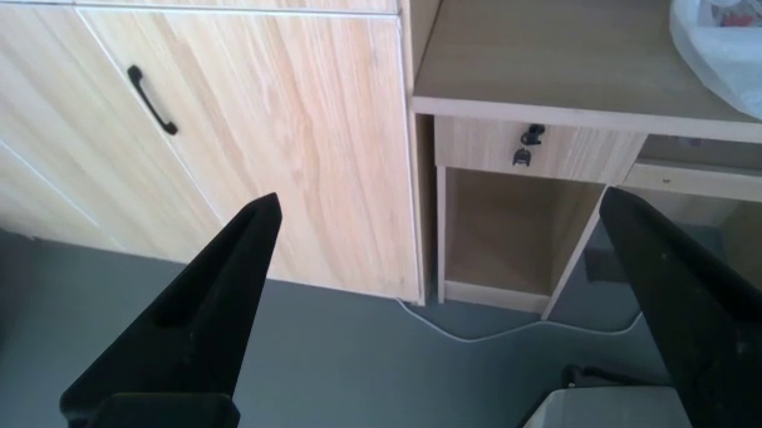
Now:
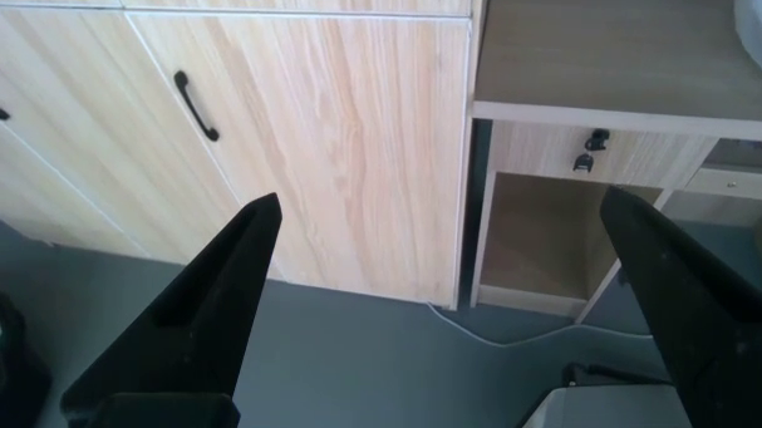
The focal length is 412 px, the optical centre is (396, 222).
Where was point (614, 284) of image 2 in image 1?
[579, 281]
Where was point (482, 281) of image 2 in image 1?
[447, 277]
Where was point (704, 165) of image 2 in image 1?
[638, 160]
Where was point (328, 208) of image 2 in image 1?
[288, 202]
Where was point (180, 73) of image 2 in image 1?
[133, 67]
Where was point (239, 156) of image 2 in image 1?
[198, 150]
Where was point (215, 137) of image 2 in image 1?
[173, 131]
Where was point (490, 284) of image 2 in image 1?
[455, 280]
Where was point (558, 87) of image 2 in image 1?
[494, 83]
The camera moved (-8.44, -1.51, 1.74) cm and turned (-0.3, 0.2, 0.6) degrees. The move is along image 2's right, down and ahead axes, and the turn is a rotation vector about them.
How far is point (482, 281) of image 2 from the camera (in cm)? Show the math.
Match in image 1: (447, 277)
Lens distortion: small
Corrected for the turn = (447, 277) rotated by (0.3, -0.2, -0.6) degrees = (446, 274)
Disparity in x = 446 - 482 = -36 px
Pixels from centre = 446 - 396 = 50 px
Depth = (focal length * move right - pixels from centre * move ahead) / disparity = (412 * (-8.44) - 50 * 1.74) / (-36) = (-3477.28 - 87) / (-36) = -3564.28 / (-36) = 99.0 cm
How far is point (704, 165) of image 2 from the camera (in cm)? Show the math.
Match in image 1: (638, 160)
Lens distortion: small
Corrected for the turn = (638, 160) rotated by (0.3, -0.2, -0.6) degrees = (636, 155)
Disparity in x = 636 - 704 = -68 px
Pixels from centre = 636 - 396 = 240 px
Depth = (focal length * move right - pixels from centre * move ahead) / disparity = (412 * (-8.44) - 240 * 1.74) / (-68) = (-3477.28 - 417.6) / (-68) = -3894.88 / (-68) = 57.3 cm
